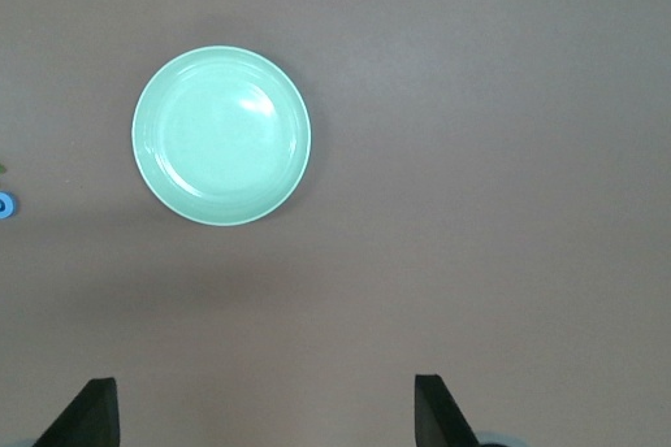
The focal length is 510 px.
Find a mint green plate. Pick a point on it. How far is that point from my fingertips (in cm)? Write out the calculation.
Where the fingertips would meet: pixel (266, 385), depth ~ 16.4 cm
Mint green plate: pixel (220, 125), depth ~ 57.8 cm
Ahead = object depth - fingertip depth = 57.8 - 16.4 = 41.4 cm
Right of the fingertips ~ -8.0 cm
Down from the fingertips ~ -14.8 cm
Distance = sqrt(ahead**2 + right**2 + down**2) = sqrt(41.4**2 + (-8.0)**2 + (-14.8)**2) = 44.7 cm
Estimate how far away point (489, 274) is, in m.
0.61
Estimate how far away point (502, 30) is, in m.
0.57
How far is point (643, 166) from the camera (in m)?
0.59
